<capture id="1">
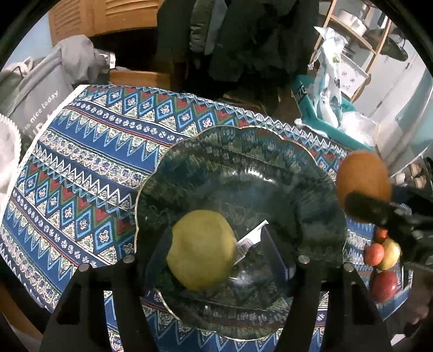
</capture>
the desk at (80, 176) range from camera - 18.3 cm
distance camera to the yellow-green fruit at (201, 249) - 12.2 cm
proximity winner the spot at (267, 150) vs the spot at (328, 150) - the spot at (267, 150)
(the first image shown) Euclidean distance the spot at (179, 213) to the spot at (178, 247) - 7.2 cm
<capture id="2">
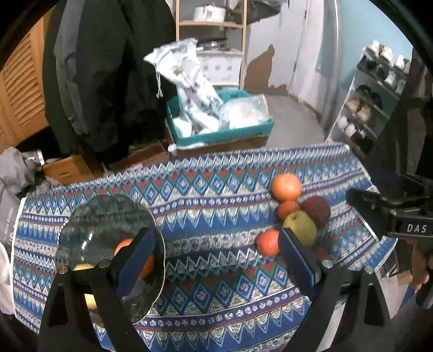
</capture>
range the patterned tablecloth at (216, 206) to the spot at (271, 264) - 14.8 cm
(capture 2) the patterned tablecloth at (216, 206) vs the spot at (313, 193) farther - the spot at (313, 193)
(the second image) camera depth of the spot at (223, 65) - 58.0 cm
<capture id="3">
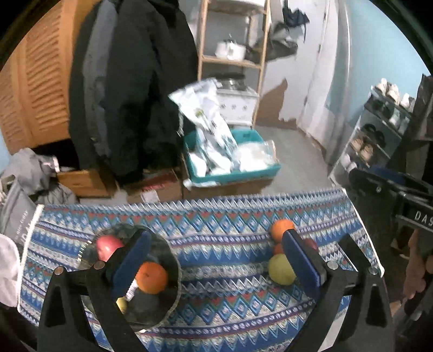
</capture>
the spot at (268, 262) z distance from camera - 34.9 cm
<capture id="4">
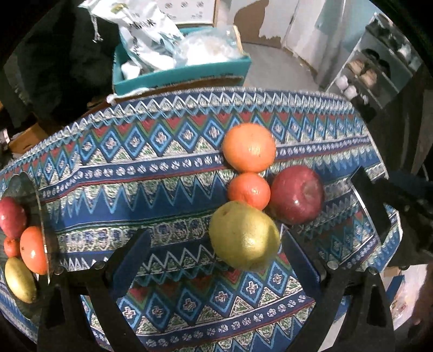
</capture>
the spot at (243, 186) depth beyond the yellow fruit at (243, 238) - 4.6 cm
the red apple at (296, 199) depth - 15.1 cm
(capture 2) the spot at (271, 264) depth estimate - 25.4 cm
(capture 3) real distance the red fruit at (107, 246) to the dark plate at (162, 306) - 16.1 cm
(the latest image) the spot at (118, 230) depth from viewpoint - 15.4 cm
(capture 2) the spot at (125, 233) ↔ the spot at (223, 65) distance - 70.2 cm
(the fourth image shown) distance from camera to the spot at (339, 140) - 26.3 cm
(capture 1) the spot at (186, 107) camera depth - 24.7 cm
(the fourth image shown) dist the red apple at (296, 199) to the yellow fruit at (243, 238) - 7.1 cm
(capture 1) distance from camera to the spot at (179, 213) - 19.4 cm
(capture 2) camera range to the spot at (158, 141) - 72.3 cm
